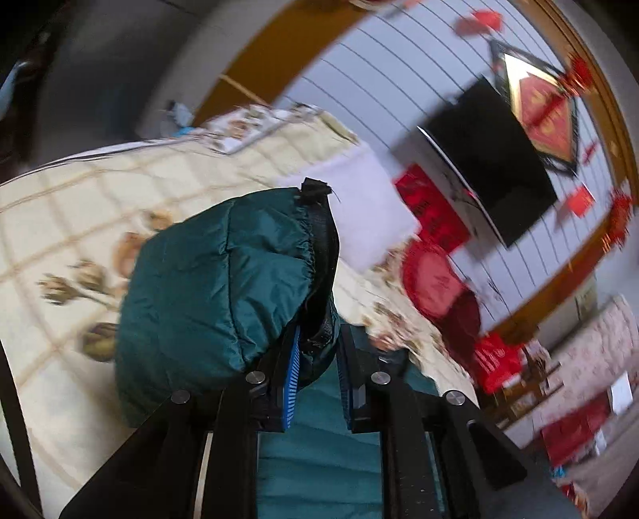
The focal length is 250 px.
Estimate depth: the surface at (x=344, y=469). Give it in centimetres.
Estimated at 22.2 cm.

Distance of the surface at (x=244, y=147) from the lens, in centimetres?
66.6 cm, roughly.

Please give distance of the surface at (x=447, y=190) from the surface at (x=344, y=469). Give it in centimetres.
110.4 cm or so.

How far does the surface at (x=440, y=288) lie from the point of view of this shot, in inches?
Depth: 41.8 in.

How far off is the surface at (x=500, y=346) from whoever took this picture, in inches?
Looks like 46.0 in.

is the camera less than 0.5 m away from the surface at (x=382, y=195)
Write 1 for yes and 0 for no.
0

